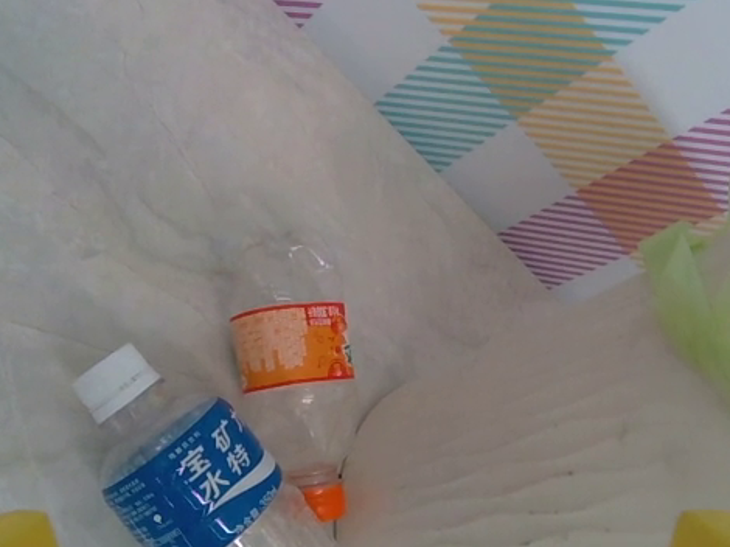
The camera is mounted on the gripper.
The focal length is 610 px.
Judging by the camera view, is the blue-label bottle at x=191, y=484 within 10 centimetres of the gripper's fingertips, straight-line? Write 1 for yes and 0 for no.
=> 0
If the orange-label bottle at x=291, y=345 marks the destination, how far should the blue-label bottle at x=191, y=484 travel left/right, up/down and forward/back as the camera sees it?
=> right by 3.1 centimetres, up by 5.0 centimetres and forward by 7.5 centimetres
